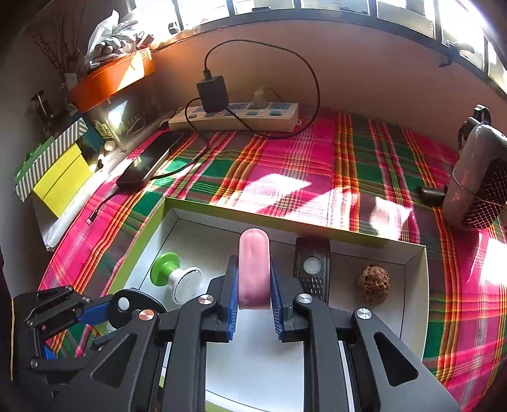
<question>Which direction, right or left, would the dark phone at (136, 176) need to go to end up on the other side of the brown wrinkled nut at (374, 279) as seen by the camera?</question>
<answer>right</answer>
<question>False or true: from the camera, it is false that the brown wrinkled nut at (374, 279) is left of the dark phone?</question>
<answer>true</answer>
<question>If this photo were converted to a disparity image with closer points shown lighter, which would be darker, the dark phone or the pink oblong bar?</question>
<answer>the dark phone</answer>
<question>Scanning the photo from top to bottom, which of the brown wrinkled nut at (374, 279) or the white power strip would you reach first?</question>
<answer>the white power strip</answer>
